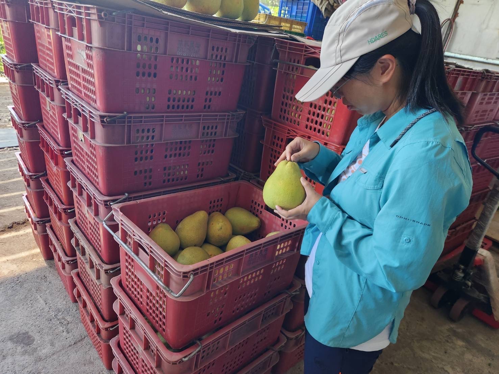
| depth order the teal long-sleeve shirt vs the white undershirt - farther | The white undershirt. |
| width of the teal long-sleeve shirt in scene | 40.6cm. |
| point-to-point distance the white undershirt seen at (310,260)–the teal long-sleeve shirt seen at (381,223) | 38.2cm. |
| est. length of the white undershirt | 69.7cm. |
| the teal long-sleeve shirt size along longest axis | 62.6cm. |
